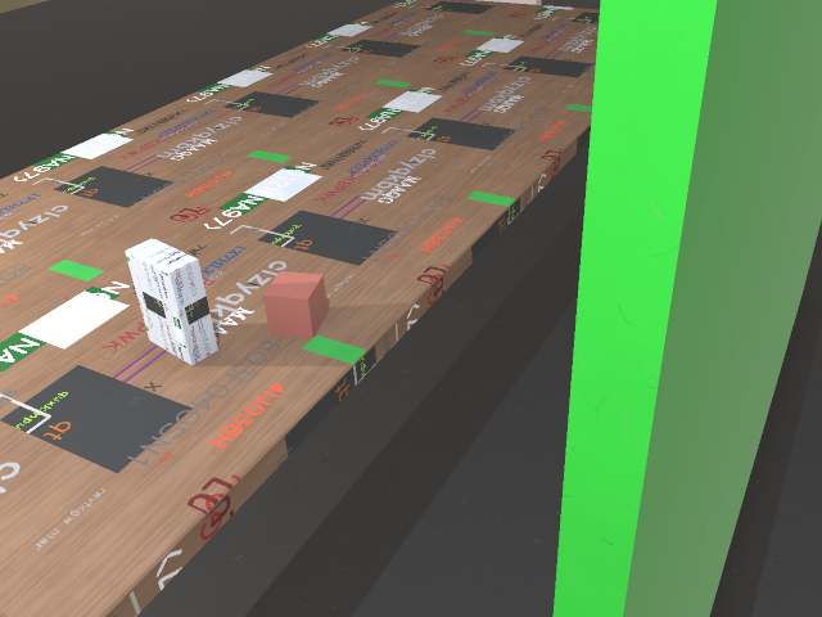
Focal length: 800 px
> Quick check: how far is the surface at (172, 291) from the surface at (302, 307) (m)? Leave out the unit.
0.13
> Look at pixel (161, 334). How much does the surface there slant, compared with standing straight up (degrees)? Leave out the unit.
0
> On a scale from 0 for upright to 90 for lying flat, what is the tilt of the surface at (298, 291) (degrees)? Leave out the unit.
89
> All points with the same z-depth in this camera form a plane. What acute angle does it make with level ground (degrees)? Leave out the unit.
57
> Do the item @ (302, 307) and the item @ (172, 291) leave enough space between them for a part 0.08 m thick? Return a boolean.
false
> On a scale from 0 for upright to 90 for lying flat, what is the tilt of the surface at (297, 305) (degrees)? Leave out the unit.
2
